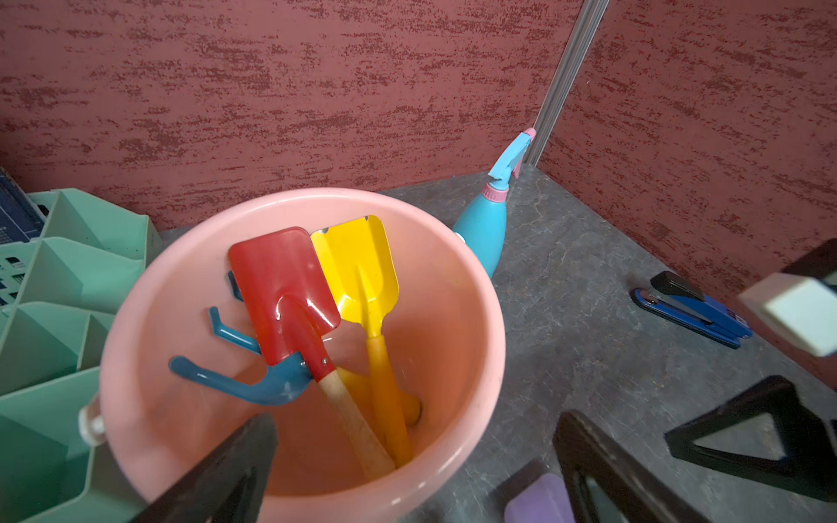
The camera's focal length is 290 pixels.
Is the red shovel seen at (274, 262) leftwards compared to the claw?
Yes
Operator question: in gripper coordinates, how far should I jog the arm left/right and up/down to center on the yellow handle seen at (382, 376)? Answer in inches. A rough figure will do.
Move the gripper 1 inch left and 4 inches down.
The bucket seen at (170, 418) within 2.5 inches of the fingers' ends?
No
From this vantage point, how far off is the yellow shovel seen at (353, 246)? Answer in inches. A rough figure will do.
Approximately 10 inches.
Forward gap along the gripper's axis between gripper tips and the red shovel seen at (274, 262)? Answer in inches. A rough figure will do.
I'd say 6 inches.
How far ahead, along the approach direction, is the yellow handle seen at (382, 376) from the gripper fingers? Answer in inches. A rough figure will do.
It's 5 inches.
